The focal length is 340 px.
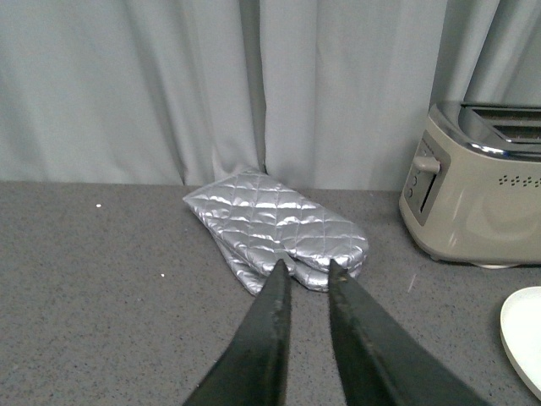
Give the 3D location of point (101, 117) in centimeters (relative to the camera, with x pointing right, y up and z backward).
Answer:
(-27.6, 14.8, -55.0)

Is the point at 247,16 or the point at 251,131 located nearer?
the point at 247,16

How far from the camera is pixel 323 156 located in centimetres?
59.7

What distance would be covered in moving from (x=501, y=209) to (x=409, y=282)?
0.471 feet

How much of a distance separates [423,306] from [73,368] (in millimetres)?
404

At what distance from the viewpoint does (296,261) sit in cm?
44.8

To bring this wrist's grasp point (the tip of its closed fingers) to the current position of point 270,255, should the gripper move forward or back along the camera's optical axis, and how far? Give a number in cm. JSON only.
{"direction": "forward", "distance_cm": 31.8}

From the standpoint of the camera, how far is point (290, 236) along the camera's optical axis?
1.530 ft

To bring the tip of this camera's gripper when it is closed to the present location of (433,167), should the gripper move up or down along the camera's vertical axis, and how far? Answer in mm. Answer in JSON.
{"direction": "up", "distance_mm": 70}

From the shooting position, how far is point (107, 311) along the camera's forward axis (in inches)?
15.59

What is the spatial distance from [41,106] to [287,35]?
0.407 metres

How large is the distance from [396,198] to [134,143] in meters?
0.473

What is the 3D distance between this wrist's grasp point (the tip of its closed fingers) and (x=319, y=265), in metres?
0.331

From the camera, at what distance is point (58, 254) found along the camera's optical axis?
470 mm

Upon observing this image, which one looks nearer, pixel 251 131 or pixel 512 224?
pixel 512 224

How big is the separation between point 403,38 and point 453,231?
278 mm

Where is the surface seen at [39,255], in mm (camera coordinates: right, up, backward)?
(-322, -67, -466)

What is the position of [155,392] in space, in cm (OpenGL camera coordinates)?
(-11.1, -17.8, -32.4)

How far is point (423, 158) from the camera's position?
0.434 metres

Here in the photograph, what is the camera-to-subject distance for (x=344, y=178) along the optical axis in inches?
24.61

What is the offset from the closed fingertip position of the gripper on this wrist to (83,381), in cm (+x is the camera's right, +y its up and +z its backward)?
(-19.5, -15.3, -22.8)

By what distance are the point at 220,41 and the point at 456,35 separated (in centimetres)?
34.2

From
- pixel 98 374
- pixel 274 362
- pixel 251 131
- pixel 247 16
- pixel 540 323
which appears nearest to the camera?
pixel 274 362

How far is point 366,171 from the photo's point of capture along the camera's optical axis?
61.2cm

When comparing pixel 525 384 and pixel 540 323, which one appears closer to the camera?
pixel 525 384

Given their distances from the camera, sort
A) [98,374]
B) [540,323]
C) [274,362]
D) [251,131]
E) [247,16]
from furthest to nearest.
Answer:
[251,131] → [247,16] → [540,323] → [98,374] → [274,362]

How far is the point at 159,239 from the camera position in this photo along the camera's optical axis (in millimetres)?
504
